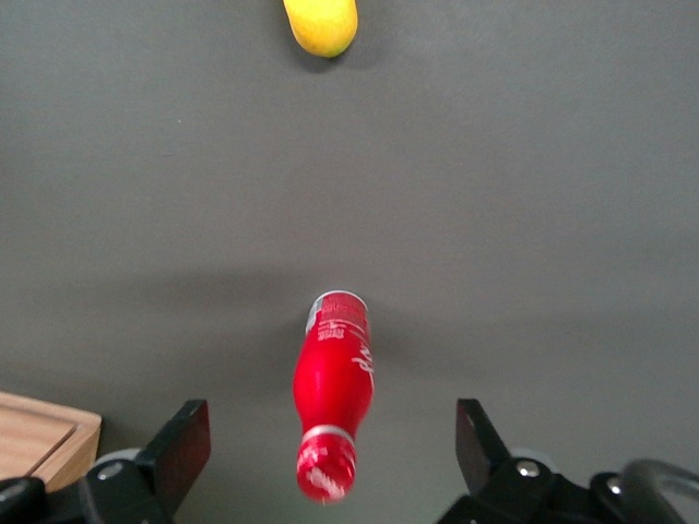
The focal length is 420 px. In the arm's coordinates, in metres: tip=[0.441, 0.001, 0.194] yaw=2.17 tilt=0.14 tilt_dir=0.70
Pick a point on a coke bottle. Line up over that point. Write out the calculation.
Coke bottle: at (333, 394)
Spot straight below the gripper: (339, 264)
Gap right in the image ≈ -0.001 m
Gap up in the image ≈ -0.027 m
Image right, in the arm's axes = (cos(yaw), sin(yaw)) = (cos(2.17), sin(2.17)) = (-0.564, 0.826)
Image up, in the arm's axes = (-sin(yaw), cos(yaw)) = (-0.826, -0.564)
Move = gap right · image right + gap up · image up = -0.001 · (-0.564, 0.826) + (-0.027) · (-0.826, -0.564) = (0.023, 0.014) m
New position = tip + move = (0.441, 0.001) + (0.023, 0.014) = (0.464, 0.015) m
Distance to move = √(0.023² + 0.014²) = 0.027 m
Already lined up (within 0.02 m)? 0.027 ≥ 0.02, so no
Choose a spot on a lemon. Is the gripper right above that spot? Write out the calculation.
Lemon: at (320, 23)
Spot straight below the gripper: (339, 264)
Gap right in the image ≈ -0.006 m
Gap up in the image ≈ 0.171 m
Image right, in the arm's axes = (cos(yaw), sin(yaw)) = (cos(2.17), sin(2.17)) = (-0.564, 0.826)
Image up, in the arm's axes = (-sin(yaw), cos(yaw)) = (-0.826, -0.564)
Move = gap right · image right + gap up · image up = -0.006 · (-0.564, 0.826) + 0.171 · (-0.826, -0.564) = (-0.138, -0.101) m
New position = tip + move = (0.441, 0.001) + (-0.138, -0.101) = (0.303, -0.100) m
Distance to move = √((-0.138)² + (-0.101)²) = 0.171 m
Lined up (within 0.02 m)? 0.171 ≥ 0.02, so no
